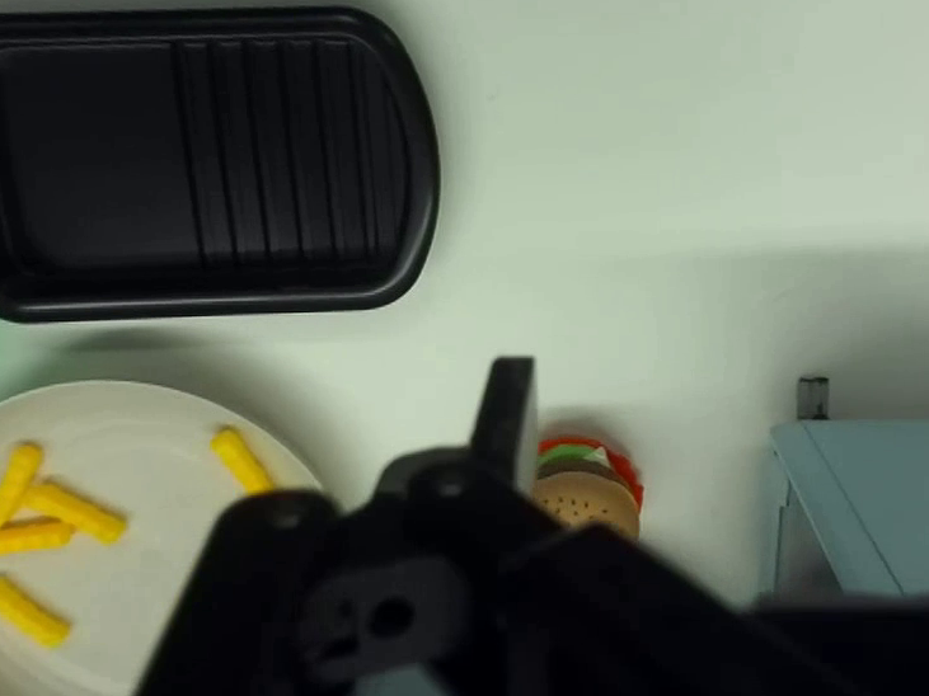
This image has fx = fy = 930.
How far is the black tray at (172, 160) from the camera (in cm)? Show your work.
Physical size ≈ 15.2 cm
Opposite edges: (168, 13), (174, 315)
Apparent size = √((174 - 168)² + (315 - 13)²) = 302 px
Depth = focal length · physical size / apparent size = 930 · 15.2 / 302 = 46.8 cm
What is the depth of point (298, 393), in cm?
52.7
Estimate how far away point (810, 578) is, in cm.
48.0
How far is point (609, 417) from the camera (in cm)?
54.1
